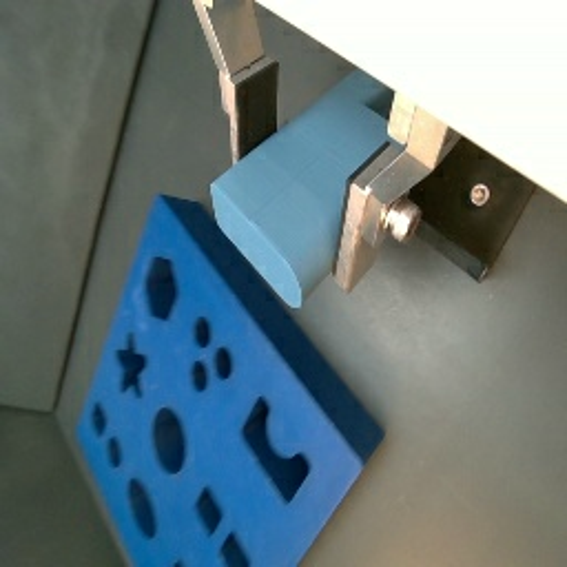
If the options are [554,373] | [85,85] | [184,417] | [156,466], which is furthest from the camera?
[85,85]

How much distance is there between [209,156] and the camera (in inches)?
13.00

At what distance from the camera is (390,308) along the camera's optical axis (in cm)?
24.2

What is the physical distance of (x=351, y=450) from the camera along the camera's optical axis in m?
0.208

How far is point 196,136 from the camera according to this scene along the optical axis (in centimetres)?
33.9

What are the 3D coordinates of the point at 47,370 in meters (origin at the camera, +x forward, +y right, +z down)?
(0.471, -0.314, 0.088)

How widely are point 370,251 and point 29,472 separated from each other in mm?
498

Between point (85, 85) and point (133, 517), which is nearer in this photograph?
point (133, 517)

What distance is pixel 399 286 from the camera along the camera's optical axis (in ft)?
0.783

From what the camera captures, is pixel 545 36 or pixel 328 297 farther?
pixel 328 297

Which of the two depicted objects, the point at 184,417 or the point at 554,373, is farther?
the point at 184,417

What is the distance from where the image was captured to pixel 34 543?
39.2 cm

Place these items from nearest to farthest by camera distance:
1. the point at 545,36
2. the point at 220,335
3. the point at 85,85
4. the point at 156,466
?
the point at 545,36, the point at 220,335, the point at 156,466, the point at 85,85

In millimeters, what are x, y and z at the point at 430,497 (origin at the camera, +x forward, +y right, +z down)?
(230, 103, 106)

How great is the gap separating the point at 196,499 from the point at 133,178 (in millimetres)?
266

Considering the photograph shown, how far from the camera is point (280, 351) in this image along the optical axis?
9.36 inches

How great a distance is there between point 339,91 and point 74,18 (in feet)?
1.048

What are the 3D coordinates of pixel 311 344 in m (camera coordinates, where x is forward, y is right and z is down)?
(0.271, 0.027, 0.034)

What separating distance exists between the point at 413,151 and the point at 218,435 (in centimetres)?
21.5

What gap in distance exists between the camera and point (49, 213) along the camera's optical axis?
406mm

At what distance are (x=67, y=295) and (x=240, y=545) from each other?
0.327 metres

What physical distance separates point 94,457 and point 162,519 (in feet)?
0.350

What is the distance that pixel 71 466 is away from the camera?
458 mm
